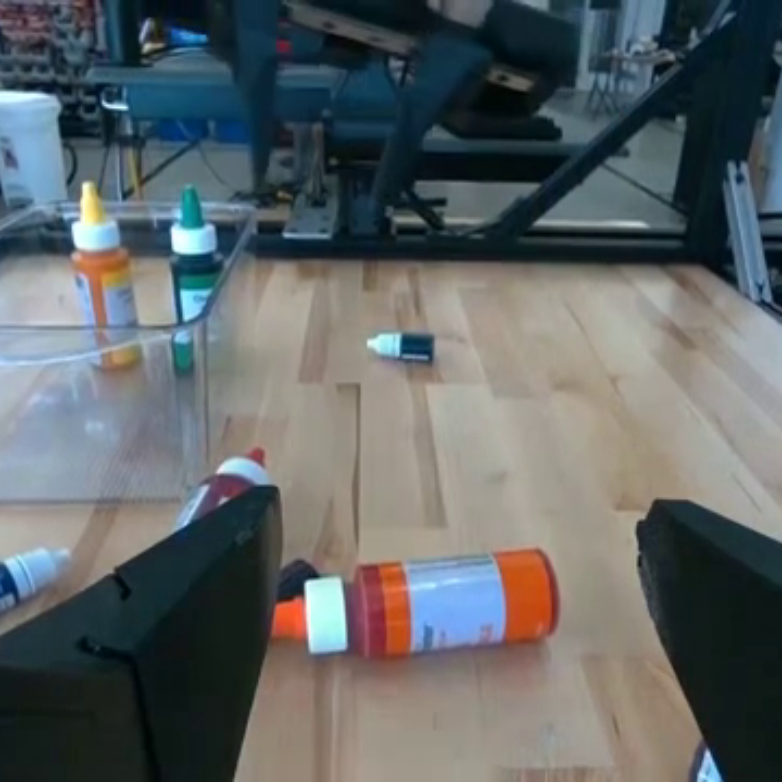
Q1. Suppose the arm on whichever side of the frame is closer handles the orange-capped bottle seen at (98, 274). Is that the right-side arm?
A1. no

Q2. To open up the sideways distance to the orange-capped bottle seen at (98, 274), should the arm shift right or left as seen by the wrist camera?
A2. right

Q3. Were this image turned on its side clockwise, would the green-capped bottle seen at (192, 276) be shown above or below the orange bottle seen at (431, 602)?
A3. above

Q4. If they were exactly equal in size, which would fill less of the frame: the green-capped bottle seen at (192, 276) or the orange bottle seen at (431, 602)?
A4. the green-capped bottle

Q5. Sorting the green-capped bottle seen at (192, 276) and the orange bottle seen at (431, 602) by pixel row counted from the top, smallest first, which ends up first in the list: the green-capped bottle seen at (192, 276) or the orange bottle seen at (431, 602)?
A5. the green-capped bottle

Q6. If a depth image from this camera shows near things brighter, would the orange bottle seen at (431, 602) appear brighter than the green-capped bottle seen at (192, 276)?
A6. yes

